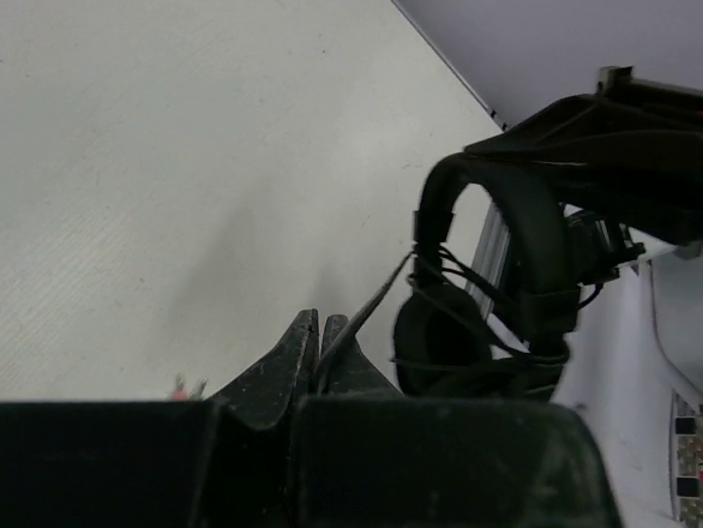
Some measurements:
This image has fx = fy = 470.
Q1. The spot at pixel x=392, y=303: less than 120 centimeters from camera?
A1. Yes.

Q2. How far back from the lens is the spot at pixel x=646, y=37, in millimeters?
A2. Looks like 655 millimeters.

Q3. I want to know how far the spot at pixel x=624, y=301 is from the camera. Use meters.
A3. Maybe 0.847 meters.

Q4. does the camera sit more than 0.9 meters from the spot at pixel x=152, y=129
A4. No.

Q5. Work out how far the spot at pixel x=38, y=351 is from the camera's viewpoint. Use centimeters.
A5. Approximately 29.0 centimeters.

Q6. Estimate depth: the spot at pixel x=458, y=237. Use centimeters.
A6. Roughly 59.6 centimeters from the viewpoint.

